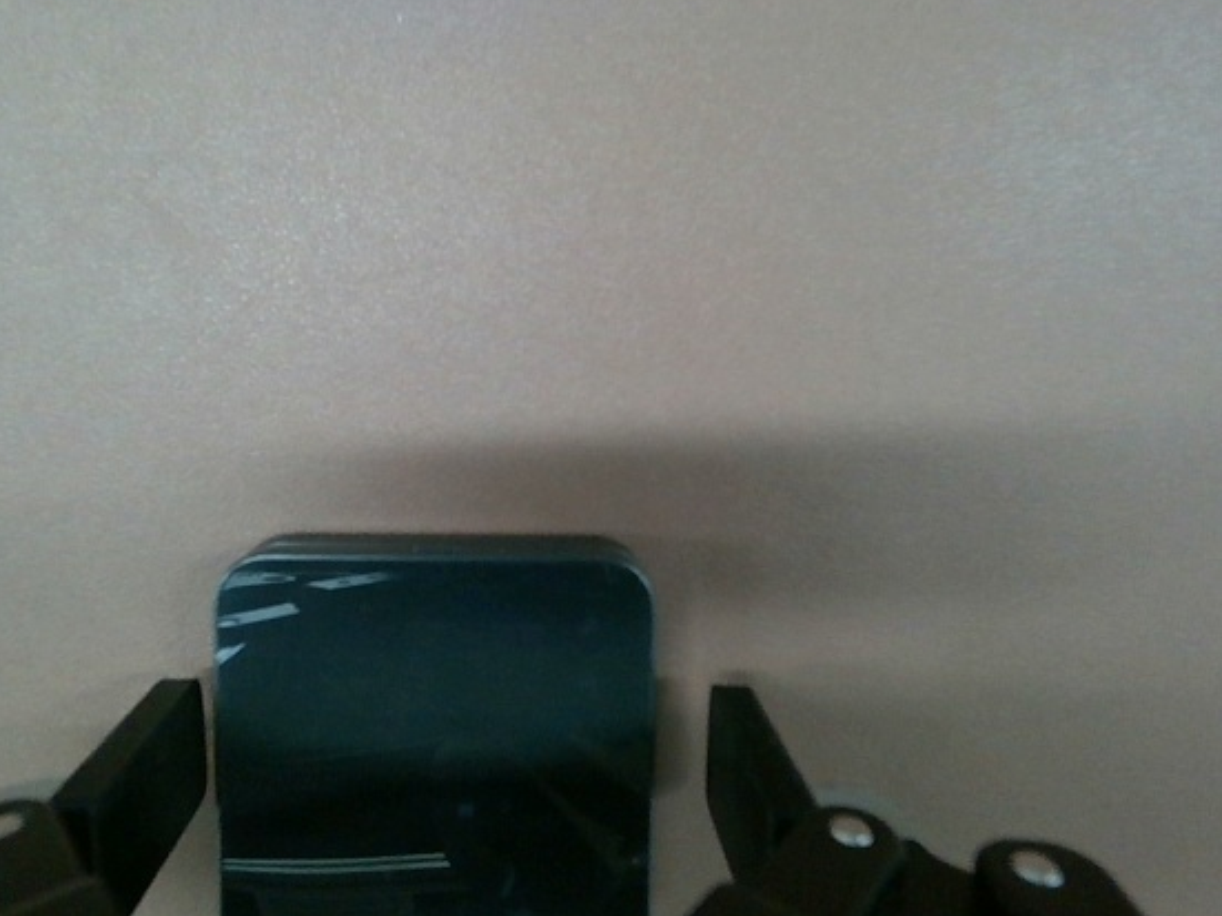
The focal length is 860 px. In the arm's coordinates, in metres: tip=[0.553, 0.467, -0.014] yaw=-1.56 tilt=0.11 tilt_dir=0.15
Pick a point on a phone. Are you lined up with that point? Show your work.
Phone: at (435, 733)
Where the gripper would land: (463, 706)
Offset right in the picture: about -0.003 m
Offset up in the picture: about 0.004 m
Picture right, in the arm's axes = (cos(yaw), sin(yaw)) = (cos(-1.56), sin(-1.56)) = (0.011, -1.000)
Picture up, in the arm's axes = (-sin(yaw), cos(yaw)) = (1.000, 0.011)
Move = offset right * picture right + offset up * picture up = -0.003 * (0.011, -1.000) + 0.004 * (1.000, 0.011) = (0.004, 0.003) m
New position = tip + move = (0.553, 0.467) + (0.004, 0.003) = (0.557, 0.470) m
Length of the move = sqrt(0.004^2 + 0.003^2) = 0.005 m
Lined up (within 0.02 m)? 0.005 < 0.02, so yes
